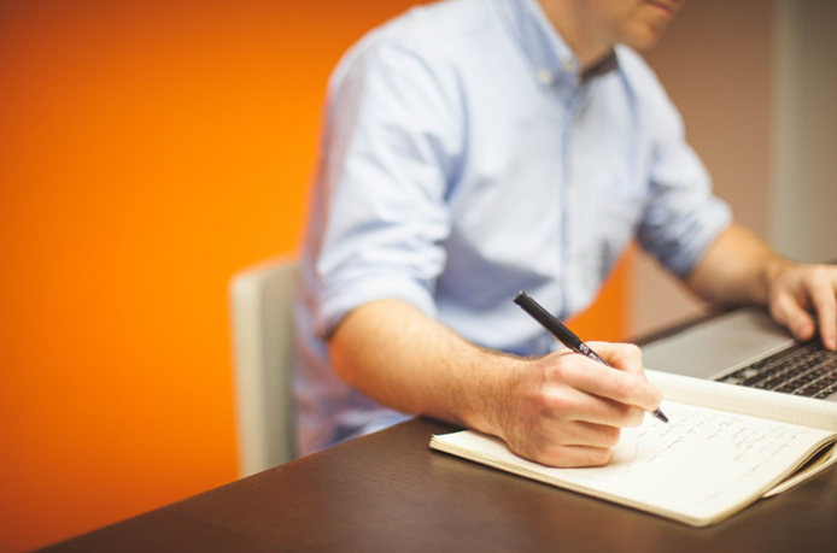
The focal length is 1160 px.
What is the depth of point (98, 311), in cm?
167.1
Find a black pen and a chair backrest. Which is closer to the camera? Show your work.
Black pen: at (565, 335), depth ≈ 83.3 cm
Chair backrest: at (263, 364), depth ≈ 125.8 cm
Depths: 83.3 < 125.8
Closer to the camera: black pen
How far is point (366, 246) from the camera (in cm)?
111.5
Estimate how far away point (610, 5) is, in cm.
126.8
